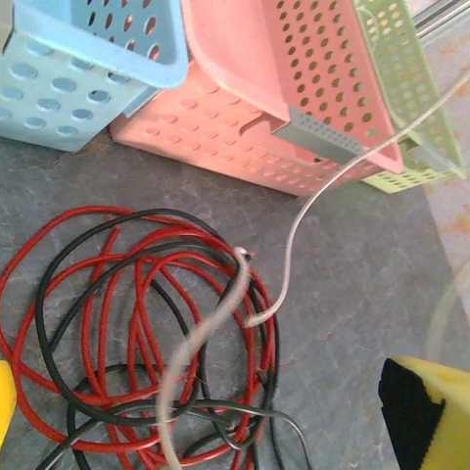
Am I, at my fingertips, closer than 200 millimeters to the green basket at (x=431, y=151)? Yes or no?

no

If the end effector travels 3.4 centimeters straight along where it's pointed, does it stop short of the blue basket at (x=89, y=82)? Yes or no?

yes

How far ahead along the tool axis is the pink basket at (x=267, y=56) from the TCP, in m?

approximately 0.347 meters

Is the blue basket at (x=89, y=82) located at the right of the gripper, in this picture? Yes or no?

no

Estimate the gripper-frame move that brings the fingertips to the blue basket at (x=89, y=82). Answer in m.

left by 0.040 meters, up by 0.061 meters and forward by 0.084 meters

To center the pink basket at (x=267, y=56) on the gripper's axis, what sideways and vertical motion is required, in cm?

right by 7.0 centimeters and up by 6.7 centimeters

